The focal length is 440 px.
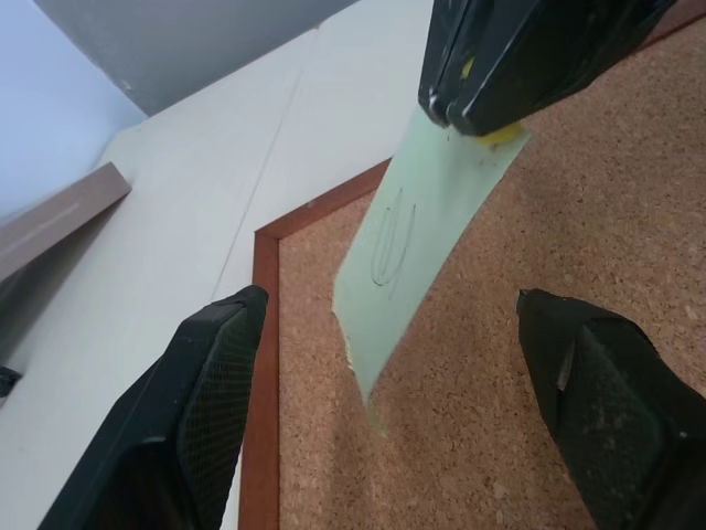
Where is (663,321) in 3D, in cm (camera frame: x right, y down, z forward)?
(9.2, 1.5, 12.8)

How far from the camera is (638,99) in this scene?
18.2 centimetres

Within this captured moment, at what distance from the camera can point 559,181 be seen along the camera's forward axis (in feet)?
0.58

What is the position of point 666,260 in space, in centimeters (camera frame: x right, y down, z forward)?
(10.0, -0.3, 13.8)

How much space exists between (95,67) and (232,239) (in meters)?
0.59

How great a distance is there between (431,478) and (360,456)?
0.03m

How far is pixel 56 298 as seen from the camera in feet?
1.33

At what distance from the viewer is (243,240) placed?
296mm

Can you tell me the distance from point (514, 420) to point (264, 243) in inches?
6.78

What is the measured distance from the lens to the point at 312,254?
23.3cm

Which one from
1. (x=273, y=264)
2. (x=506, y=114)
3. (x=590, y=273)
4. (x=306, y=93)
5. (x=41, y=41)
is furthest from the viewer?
(x=41, y=41)

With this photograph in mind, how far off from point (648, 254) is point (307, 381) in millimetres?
134

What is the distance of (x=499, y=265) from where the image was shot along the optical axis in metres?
0.17

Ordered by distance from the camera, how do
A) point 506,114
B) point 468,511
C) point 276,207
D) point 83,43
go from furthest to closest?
point 83,43, point 276,207, point 468,511, point 506,114

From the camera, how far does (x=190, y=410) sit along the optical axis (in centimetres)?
6.1

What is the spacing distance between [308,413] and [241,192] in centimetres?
21.7

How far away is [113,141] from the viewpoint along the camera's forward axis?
67.3 cm

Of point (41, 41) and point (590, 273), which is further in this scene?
point (41, 41)

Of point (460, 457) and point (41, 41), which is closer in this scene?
point (460, 457)

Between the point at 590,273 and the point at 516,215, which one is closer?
the point at 590,273

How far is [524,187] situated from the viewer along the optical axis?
0.609 feet

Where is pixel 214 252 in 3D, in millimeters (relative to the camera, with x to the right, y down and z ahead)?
(-97, -12, 306)

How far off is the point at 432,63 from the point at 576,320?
5.0cm
